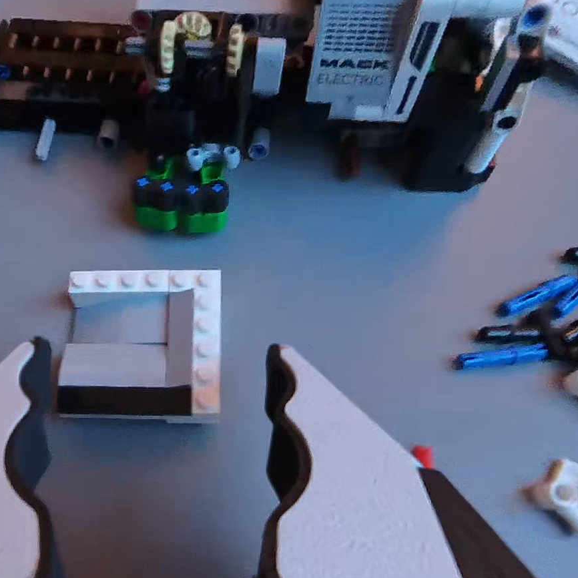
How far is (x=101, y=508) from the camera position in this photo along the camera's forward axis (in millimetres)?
142

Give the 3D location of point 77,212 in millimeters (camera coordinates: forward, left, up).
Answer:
(196, 79, 27)

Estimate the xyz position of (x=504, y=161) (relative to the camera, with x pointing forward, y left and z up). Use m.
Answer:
(0.229, -0.072, 0.041)

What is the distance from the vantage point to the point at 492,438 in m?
0.172

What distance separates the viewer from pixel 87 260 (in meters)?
0.186

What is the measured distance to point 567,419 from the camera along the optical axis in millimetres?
178

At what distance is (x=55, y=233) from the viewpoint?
7.48 inches

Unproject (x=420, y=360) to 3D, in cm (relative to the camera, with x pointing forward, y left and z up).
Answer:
(18.3, -3.9, -2.5)

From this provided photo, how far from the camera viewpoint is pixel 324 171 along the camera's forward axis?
8.62 inches

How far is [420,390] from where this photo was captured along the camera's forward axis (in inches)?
6.97

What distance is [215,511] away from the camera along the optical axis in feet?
0.482

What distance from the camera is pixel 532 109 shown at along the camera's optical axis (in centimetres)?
24.4
